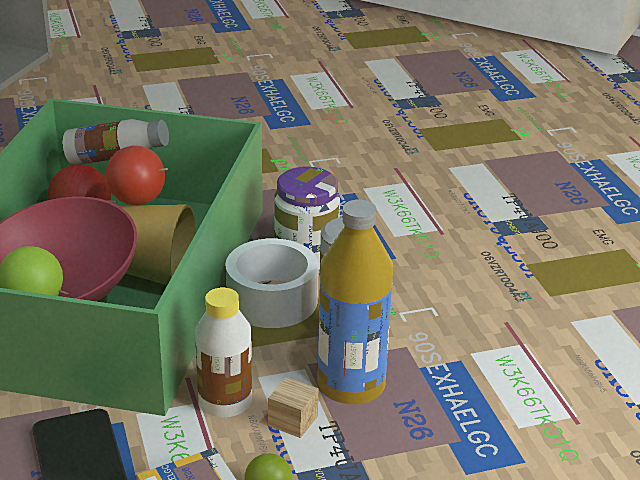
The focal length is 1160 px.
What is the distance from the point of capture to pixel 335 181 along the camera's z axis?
4.152ft

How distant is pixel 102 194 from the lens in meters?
1.323

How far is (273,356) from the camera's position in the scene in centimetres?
116.9

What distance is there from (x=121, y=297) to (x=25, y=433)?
0.219 meters

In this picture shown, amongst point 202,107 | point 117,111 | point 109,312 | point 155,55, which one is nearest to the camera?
point 109,312

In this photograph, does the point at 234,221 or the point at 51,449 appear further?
the point at 234,221

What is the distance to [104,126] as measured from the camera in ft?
4.318

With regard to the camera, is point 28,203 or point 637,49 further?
point 637,49

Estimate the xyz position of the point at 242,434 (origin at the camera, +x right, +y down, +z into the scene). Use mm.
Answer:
(-72, 181, 1072)

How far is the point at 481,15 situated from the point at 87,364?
3.385ft

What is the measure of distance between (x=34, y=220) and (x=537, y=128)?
2.371 feet

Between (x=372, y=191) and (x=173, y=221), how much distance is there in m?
0.325

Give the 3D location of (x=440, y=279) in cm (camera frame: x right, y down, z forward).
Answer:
(13.4, 4.4, 128.9)

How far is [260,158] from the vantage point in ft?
4.446

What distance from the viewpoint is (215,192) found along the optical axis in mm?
1396

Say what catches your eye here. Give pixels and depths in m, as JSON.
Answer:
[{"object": "bottle", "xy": [354, 309], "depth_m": 1.049}]

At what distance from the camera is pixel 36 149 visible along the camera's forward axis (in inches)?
52.94

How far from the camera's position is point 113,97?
165.3 cm
